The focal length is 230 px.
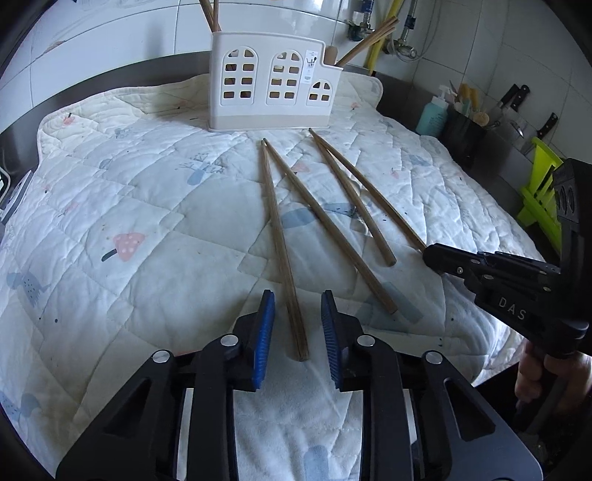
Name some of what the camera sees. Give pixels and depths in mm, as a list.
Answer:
- white quilted mat (155,207): 161 mm
- teal bottle (433,114): 437 mm
- white house-shaped utensil holder (272,83): 249 mm

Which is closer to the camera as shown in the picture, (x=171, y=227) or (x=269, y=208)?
(x=171, y=227)

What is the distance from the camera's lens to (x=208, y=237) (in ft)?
0.495

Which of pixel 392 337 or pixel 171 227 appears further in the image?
pixel 171 227

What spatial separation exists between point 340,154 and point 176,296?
0.233 m

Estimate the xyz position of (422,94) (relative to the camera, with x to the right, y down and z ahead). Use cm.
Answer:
(37.0, -43.2, 50.2)

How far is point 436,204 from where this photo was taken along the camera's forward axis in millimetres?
236

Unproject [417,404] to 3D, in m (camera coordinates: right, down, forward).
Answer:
(0.040, 0.055, 0.053)

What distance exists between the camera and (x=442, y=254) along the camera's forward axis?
15.2cm

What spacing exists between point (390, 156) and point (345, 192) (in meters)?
0.149

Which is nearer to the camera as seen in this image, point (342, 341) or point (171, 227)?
point (342, 341)

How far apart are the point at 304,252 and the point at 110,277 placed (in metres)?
0.138

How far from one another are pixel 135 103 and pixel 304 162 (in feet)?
1.069

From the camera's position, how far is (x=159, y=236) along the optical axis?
0.143m

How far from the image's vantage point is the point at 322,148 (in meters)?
0.272

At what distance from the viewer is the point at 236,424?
7.8cm

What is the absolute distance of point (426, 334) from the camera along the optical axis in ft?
0.409

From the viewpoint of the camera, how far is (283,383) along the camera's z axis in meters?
0.097
